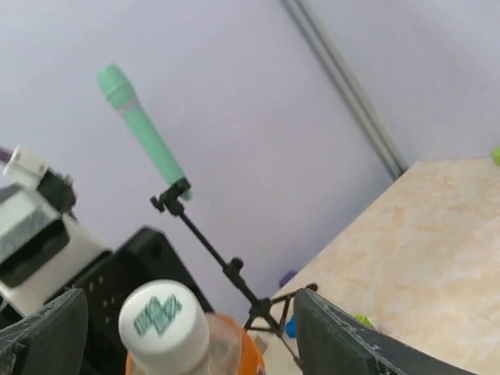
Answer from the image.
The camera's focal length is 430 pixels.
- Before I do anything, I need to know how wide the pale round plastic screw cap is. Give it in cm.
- The pale round plastic screw cap: about 2.9 cm.
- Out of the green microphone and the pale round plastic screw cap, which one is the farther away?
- The more distant is the green microphone.
